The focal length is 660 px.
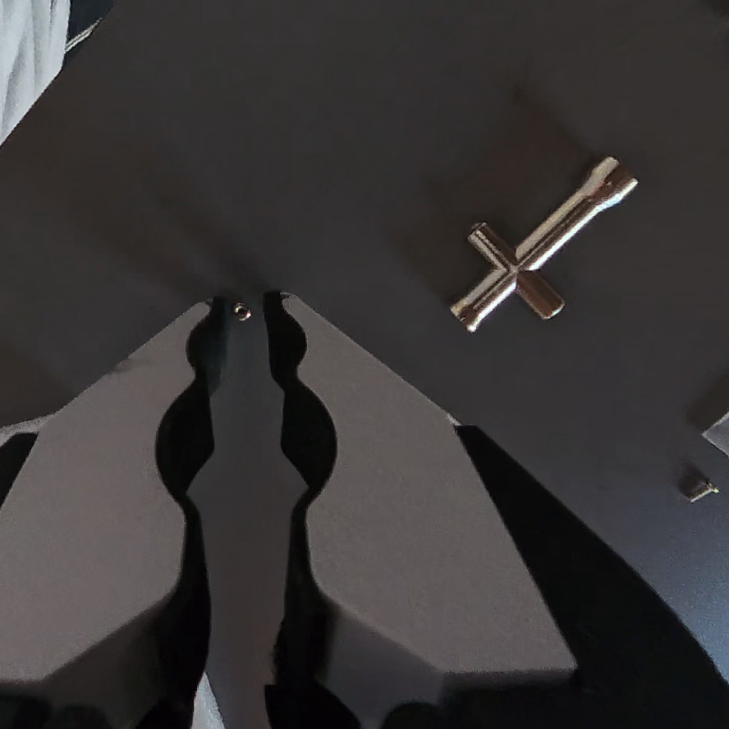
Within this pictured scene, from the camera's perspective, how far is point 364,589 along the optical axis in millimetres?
74

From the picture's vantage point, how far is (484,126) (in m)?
0.149

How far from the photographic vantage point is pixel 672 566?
199 millimetres

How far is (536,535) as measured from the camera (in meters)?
0.083

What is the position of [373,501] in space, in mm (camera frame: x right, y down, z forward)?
(0, 17, 85)

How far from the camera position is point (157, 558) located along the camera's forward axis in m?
0.073

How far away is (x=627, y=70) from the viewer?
5.91 inches

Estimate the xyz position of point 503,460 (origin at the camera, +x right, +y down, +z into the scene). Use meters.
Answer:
(0.018, 0.013, 0.095)

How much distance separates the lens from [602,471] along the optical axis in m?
0.185

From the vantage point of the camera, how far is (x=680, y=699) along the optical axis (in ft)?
0.223

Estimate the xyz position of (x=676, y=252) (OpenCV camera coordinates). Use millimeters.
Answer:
(70, -26, 167)

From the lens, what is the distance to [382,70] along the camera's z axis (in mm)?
141
